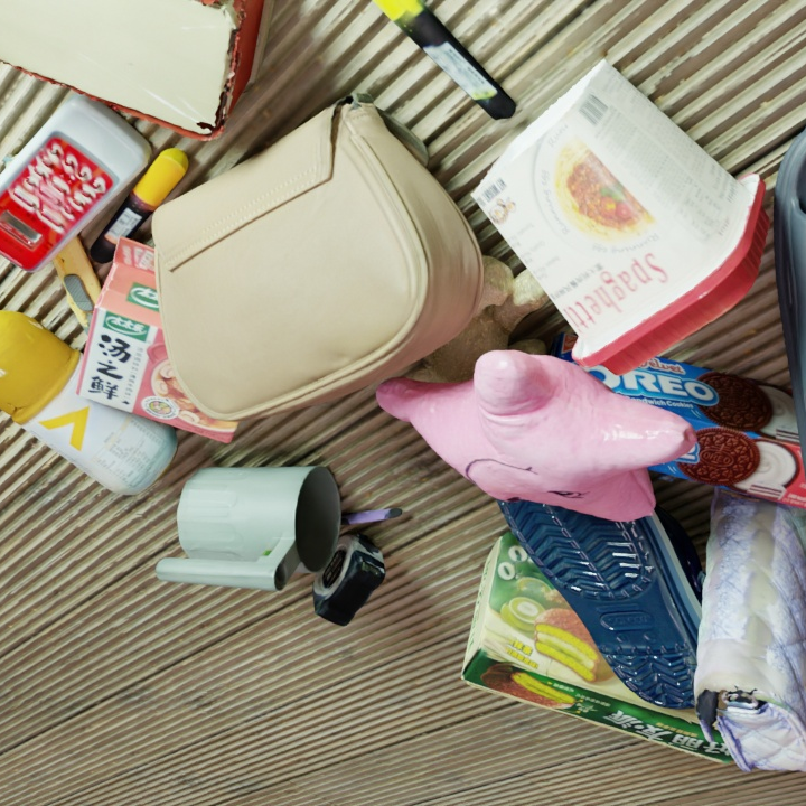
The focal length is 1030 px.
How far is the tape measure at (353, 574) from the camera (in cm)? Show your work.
Edges: (372, 541), (323, 619)
True size parallel to the image plane ≈ 7.7 cm
Apparent size = √((372 − 323)² + (619 − 541)²) = 92 px
Distance from the camera = focal length × true size ÷ apparent size = 1030 × 7.7 ÷ 92 = 86.2 cm
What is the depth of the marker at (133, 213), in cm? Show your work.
Edges: (183, 151), (93, 262)
True size parallel to the image plane ≈ 9.0 cm
Apparent size = √((183 − 93)² + (262 − 151)²) = 143 px
Distance from the camera = focal length × true size ÷ apparent size = 1030 × 9.0 ÷ 143 = 64.8 cm
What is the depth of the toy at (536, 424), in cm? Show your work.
Edges: (388, 381), (653, 512)
True size parallel to the image plane ≈ 17.1 cm
Apparent size = √((653 − 388)² + (512 − 381)²) = 296 px
Distance from the camera = focal length × true size ÷ apparent size = 1030 × 17.1 ÷ 296 = 59.5 cm
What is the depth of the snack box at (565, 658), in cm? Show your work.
Edges: (500, 537), (730, 762)
True size parallel to the image plane ≈ 26.3 cm
Apparent size = √((730 − 500)² + (762 − 537)²) = 322 px
Distance from the camera = focal length × true size ÷ apparent size = 1030 × 26.3 ÷ 322 = 84.1 cm
